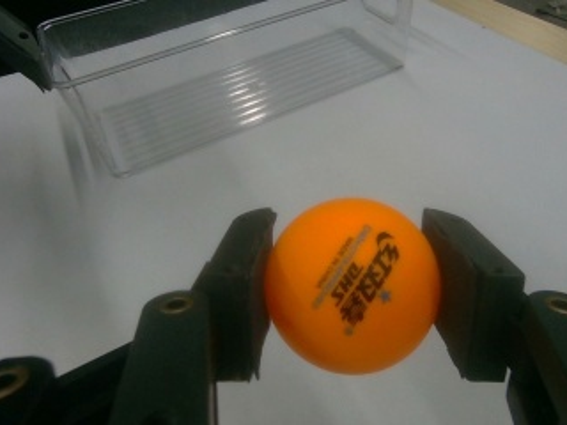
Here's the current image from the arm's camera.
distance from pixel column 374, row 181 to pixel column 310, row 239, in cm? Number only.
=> 17.7
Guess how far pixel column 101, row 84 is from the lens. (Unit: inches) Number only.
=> 9.0
